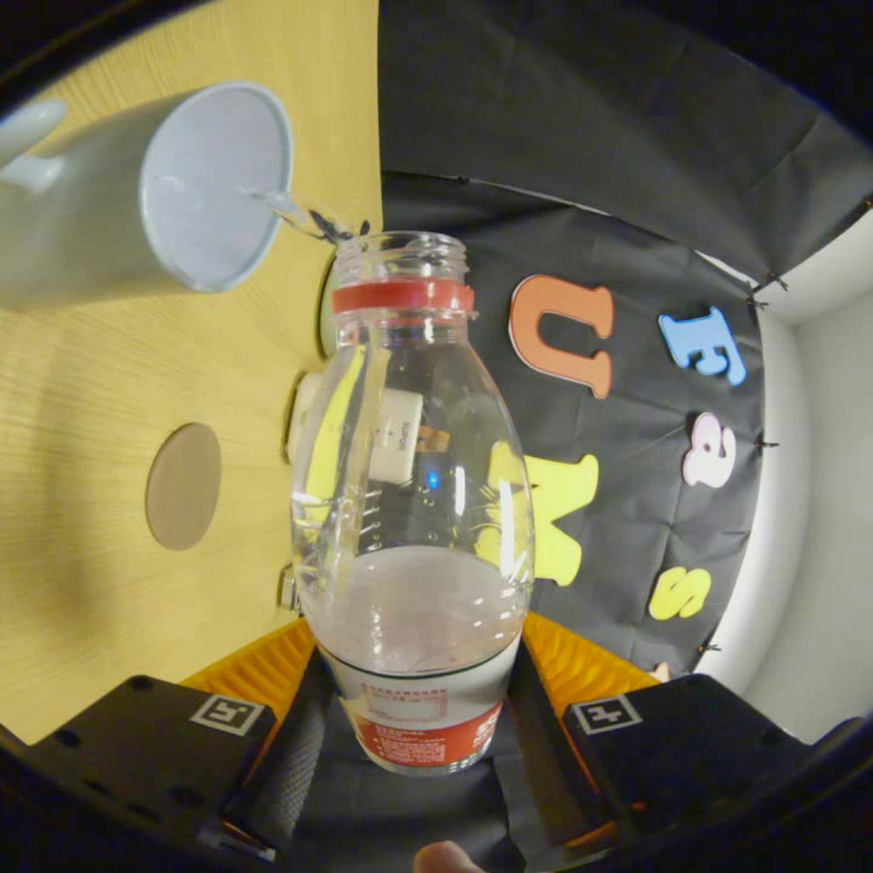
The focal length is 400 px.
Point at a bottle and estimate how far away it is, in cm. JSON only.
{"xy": [411, 509], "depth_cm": 8.4}
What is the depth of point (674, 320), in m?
0.969
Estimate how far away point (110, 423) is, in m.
0.159
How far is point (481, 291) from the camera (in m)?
0.850
